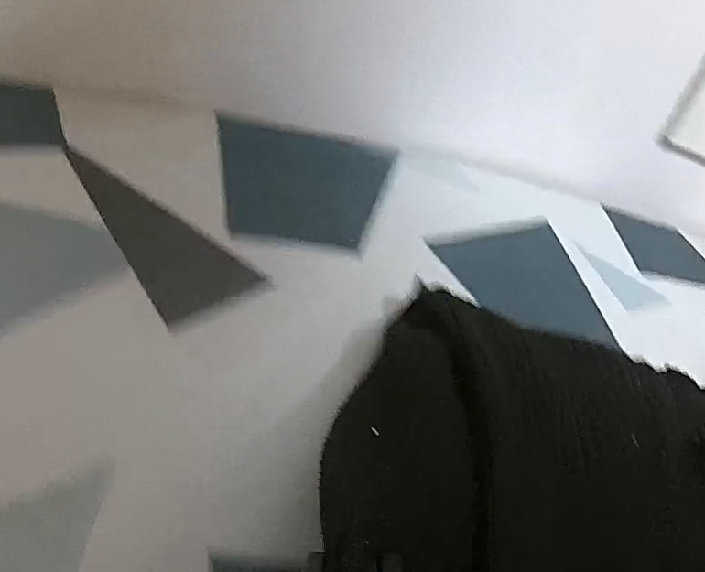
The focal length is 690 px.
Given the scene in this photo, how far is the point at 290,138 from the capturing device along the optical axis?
383 millimetres

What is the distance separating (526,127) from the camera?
43.0 cm

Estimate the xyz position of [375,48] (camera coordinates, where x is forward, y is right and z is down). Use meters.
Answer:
(0.381, 0.013, -0.139)

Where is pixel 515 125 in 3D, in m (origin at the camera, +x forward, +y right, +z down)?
(0.427, 0.104, -0.106)

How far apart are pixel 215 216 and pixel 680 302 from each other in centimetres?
29.1

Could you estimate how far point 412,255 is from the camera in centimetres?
33.0

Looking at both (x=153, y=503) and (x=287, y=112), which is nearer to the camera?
(x=153, y=503)

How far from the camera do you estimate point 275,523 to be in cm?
19.8

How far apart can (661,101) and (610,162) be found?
5.9cm

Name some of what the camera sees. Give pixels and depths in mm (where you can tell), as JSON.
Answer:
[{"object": "patterned worktop", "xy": [58, 368], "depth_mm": 215}, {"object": "black knit garment", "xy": [580, 459]}]

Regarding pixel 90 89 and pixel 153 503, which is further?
pixel 90 89

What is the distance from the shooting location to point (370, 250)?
32.2 cm

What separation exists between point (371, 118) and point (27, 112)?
0.652ft

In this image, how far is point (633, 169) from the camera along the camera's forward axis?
46.1 centimetres

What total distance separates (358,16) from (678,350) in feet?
0.852

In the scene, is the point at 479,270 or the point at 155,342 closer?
the point at 155,342

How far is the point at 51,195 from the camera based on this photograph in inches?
11.09

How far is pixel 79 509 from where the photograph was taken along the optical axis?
179mm
